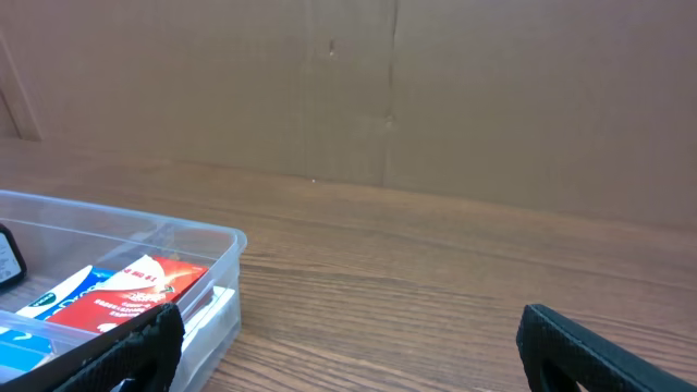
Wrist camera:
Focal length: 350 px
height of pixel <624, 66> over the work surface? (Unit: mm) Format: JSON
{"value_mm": 226}

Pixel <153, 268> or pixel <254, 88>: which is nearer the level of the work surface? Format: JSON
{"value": "pixel <153, 268>"}

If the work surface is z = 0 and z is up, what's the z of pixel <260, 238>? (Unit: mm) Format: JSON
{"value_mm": 0}

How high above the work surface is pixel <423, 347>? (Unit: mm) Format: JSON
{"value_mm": 0}

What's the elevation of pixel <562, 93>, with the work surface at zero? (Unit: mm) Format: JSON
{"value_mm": 185}

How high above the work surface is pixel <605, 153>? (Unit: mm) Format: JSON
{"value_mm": 104}

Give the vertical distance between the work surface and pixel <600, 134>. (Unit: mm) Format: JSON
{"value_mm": 131}

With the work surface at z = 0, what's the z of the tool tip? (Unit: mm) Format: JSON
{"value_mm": 188}

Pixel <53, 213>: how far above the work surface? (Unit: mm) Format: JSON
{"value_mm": 80}

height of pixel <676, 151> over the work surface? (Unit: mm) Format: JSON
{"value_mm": 118}

